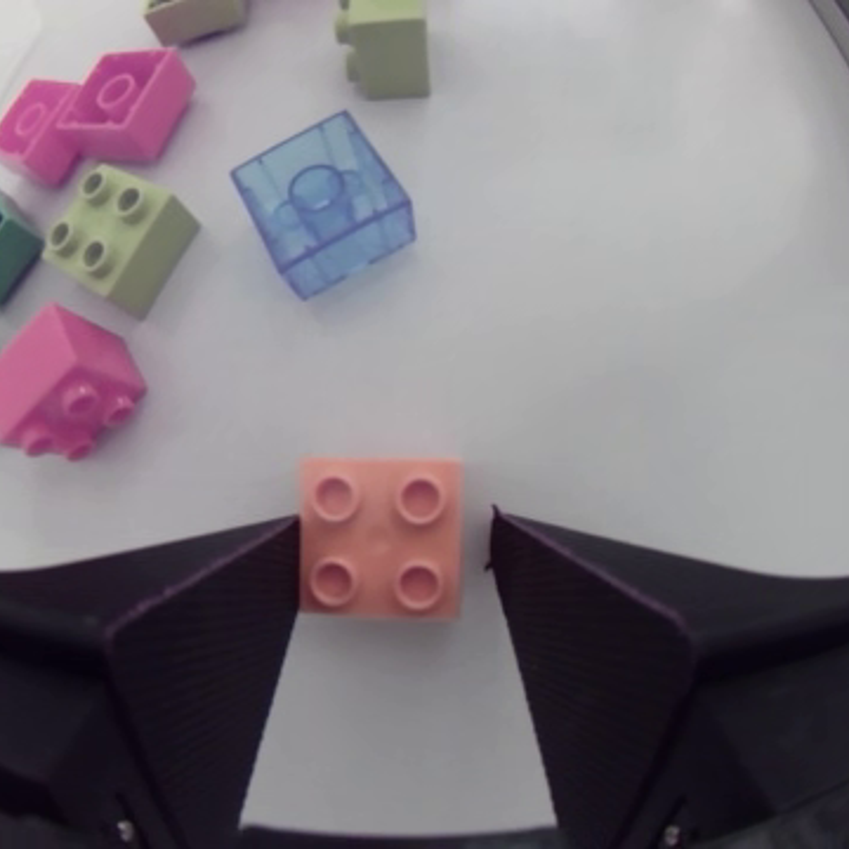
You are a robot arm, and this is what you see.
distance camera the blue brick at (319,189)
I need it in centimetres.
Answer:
The estimated depth of the blue brick at (319,189) from the camera is 11.1 cm.
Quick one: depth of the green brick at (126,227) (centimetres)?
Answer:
Seen from the camera, the green brick at (126,227) lies at a depth of 11.8 cm.
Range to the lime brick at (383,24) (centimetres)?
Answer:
The camera depth at the lime brick at (383,24) is 11.0 cm.
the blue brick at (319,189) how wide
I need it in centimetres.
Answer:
Edge to edge, the blue brick at (319,189) spans 3.0 cm.
